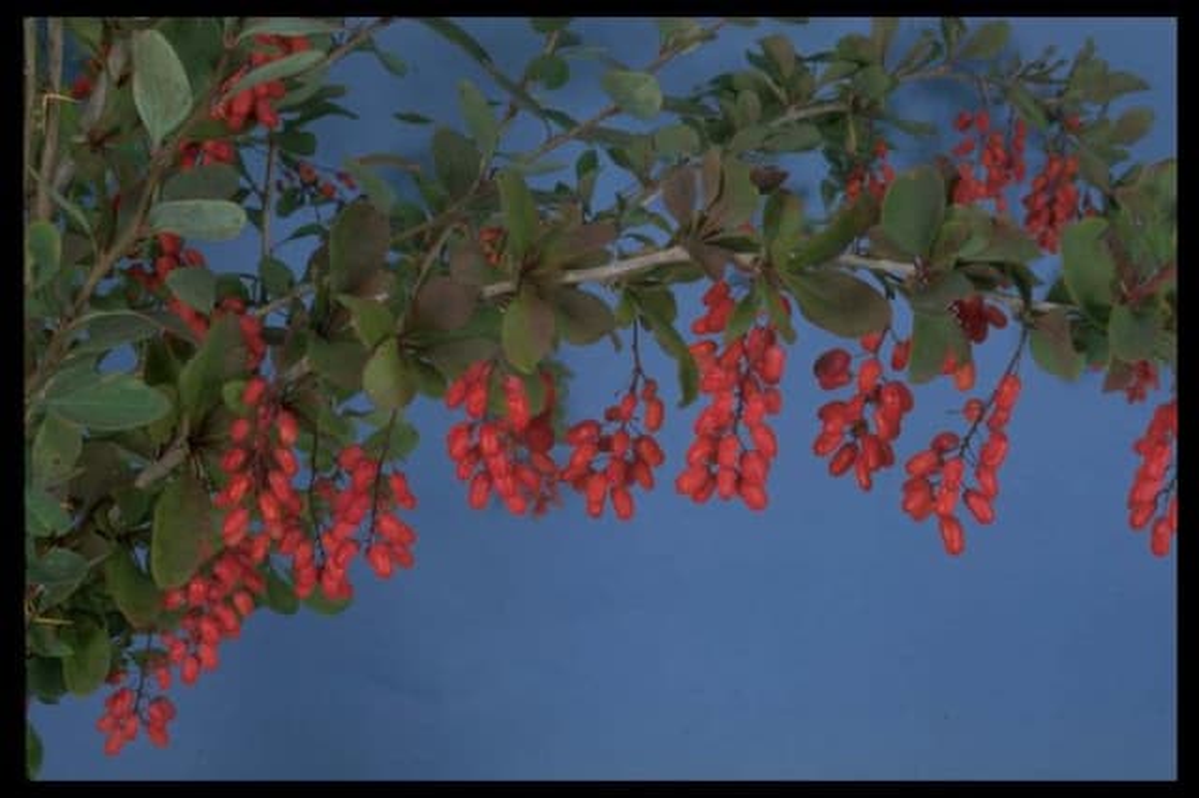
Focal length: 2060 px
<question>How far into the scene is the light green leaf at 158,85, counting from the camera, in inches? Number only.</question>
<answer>18.1</answer>
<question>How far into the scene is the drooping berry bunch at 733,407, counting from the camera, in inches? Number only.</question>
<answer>19.6</answer>
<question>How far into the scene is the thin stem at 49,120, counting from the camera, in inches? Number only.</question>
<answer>20.2</answer>
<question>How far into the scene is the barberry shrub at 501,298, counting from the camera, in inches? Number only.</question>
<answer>18.7</answer>
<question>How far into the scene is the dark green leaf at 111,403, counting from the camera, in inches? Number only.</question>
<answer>18.3</answer>
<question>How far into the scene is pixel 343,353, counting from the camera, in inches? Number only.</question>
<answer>18.4</answer>
